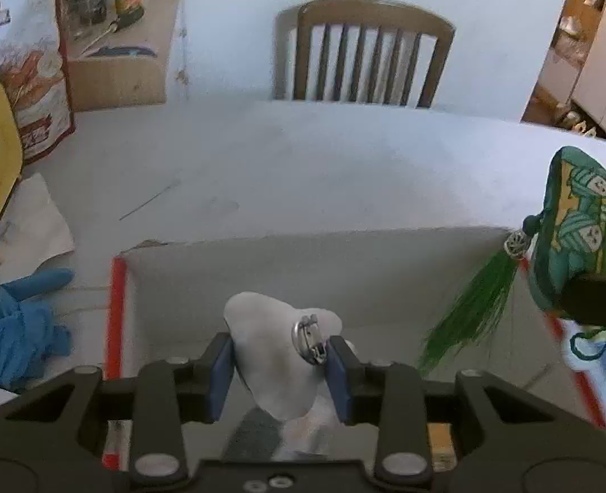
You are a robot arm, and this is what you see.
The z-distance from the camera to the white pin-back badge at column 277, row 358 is 14.7 centimetres.
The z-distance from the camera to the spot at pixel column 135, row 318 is 24.4 centimetres.
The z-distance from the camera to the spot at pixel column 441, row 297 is 33.7 centimetres.
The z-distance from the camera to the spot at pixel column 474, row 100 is 138.2 centimetres.
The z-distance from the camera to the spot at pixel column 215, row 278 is 26.8 centimetres.
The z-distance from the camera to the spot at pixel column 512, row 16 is 113.9 centimetres.
